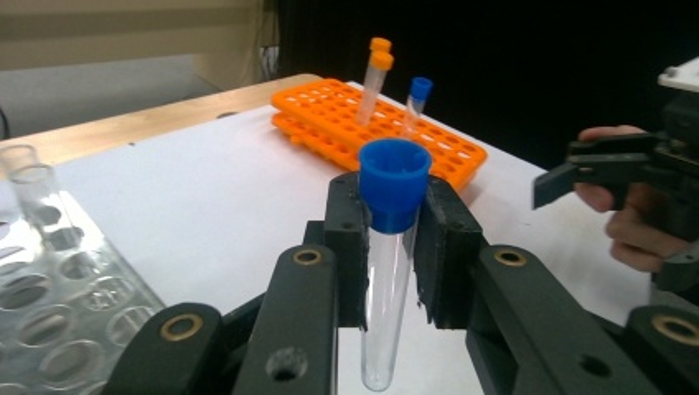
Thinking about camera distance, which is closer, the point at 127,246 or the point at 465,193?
the point at 127,246

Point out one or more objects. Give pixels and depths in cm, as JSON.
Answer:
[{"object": "blue cap", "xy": [394, 191], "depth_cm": 8.8}]

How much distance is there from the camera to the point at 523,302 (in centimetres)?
6.0

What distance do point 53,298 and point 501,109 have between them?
108.7 centimetres

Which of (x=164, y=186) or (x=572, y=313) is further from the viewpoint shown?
(x=164, y=186)

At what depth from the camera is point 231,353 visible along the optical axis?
63 mm

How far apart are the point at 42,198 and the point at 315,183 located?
238 millimetres

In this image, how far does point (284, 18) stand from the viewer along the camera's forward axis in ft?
4.523

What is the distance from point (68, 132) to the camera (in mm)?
408

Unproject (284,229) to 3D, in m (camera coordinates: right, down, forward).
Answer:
(-0.058, 0.029, 0.323)

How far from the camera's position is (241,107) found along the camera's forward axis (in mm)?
533

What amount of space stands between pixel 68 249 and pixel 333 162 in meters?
0.283

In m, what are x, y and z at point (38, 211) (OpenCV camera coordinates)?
(-0.166, 0.007, 0.189)

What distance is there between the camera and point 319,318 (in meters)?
0.057

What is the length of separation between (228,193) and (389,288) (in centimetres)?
27.7

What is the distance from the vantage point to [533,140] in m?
0.992

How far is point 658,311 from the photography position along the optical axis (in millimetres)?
61

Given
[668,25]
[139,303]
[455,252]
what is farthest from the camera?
[668,25]
